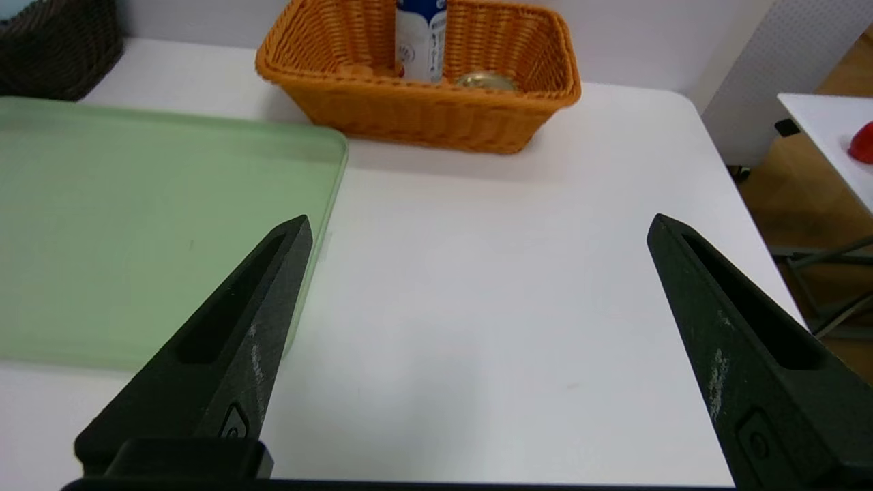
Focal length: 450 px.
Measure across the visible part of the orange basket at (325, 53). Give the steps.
Physical span ≈ 28.5 cm
Opposite edges: (258, 51), (580, 87)
Apparent span = √((580 − 258)² + (87 − 51)²) = 324 px
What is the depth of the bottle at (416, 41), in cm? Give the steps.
Physical span ≈ 4.7 cm
Opposite edges: (395, 41), (444, 41)
Apparent span = 444 − 395 = 49 px
Depth = focal length × physical span ÷ apparent span = 450 × 4.7 ÷ 49 = 43.2 cm
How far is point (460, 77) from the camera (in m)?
0.516
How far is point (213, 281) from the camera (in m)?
0.337
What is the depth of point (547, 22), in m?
0.485
